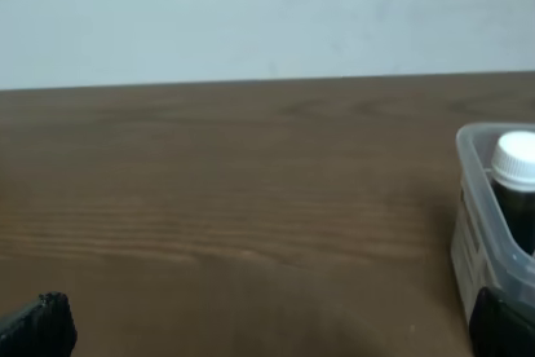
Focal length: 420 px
What's the forward offset of the bottle at pixel (526, 153) from the fingertips along the tool axis? Report lengths in inches. Answer in JSON.
=> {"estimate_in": 4.9}
gripper has to go right for the bottle at pixel (526, 153)? Answer in JSON.
=> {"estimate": true}
